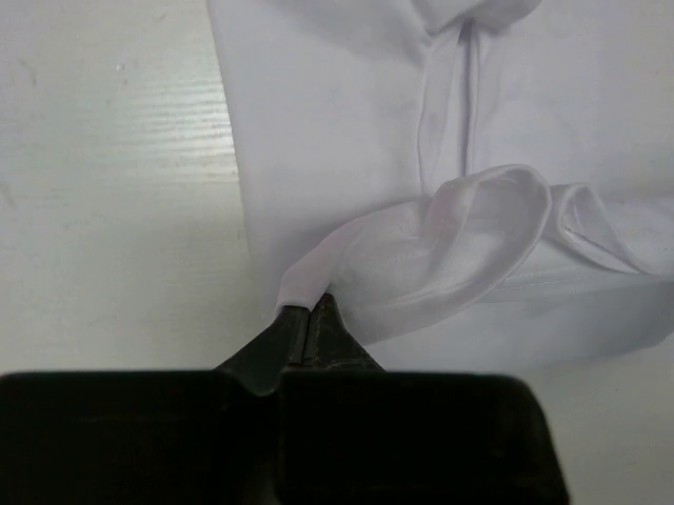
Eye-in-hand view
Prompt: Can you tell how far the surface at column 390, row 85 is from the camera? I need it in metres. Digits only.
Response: 0.227

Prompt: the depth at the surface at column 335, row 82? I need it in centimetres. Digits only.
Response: 22.3

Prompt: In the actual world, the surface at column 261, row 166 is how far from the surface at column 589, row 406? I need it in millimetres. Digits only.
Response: 275

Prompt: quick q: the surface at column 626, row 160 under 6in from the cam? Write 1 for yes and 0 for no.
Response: 0

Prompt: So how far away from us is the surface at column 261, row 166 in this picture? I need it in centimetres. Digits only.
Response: 22.6

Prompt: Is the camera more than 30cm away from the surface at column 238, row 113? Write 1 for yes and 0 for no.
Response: 0

